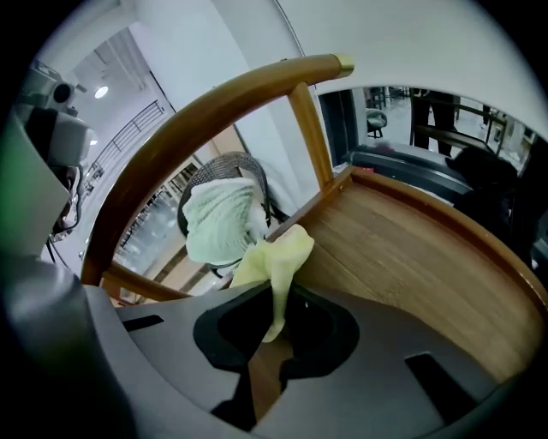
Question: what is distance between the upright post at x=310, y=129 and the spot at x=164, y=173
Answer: about 12.0 cm

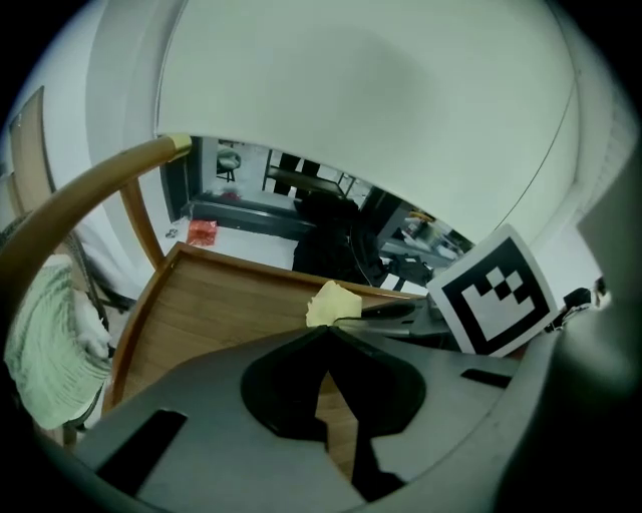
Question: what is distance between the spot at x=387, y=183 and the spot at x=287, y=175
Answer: about 91.6 cm

